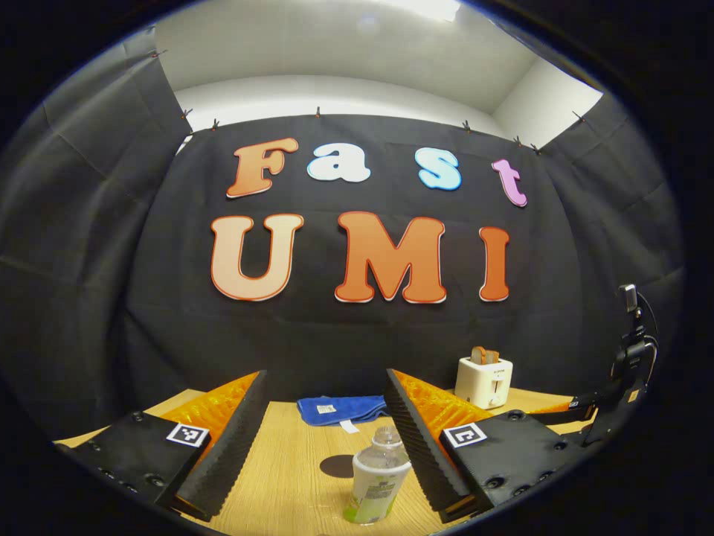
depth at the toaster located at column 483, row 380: 50.4 cm
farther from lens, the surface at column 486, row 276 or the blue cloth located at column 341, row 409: The surface at column 486, row 276
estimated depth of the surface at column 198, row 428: 5.6 cm
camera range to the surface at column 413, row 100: 133.0 cm
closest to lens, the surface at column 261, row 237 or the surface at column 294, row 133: The surface at column 261, row 237
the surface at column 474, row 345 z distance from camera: 68.0 cm
